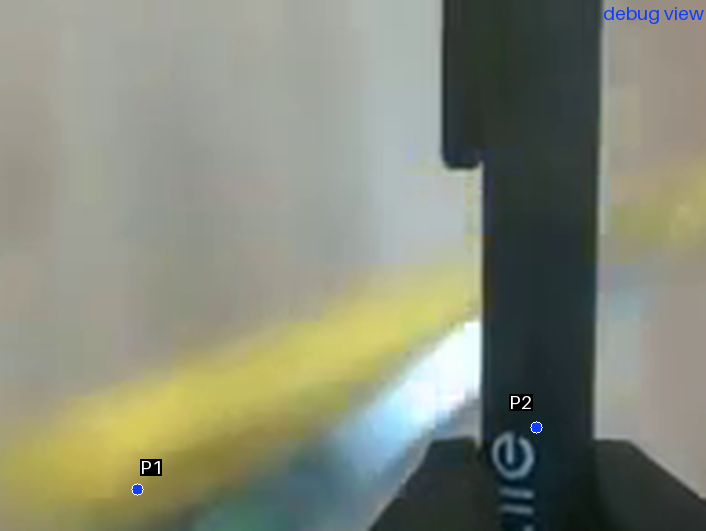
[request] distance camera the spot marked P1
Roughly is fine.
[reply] 157 millimeters
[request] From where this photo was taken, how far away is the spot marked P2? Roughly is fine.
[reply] 97 millimeters
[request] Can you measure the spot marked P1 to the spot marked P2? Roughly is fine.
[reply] 75 millimeters
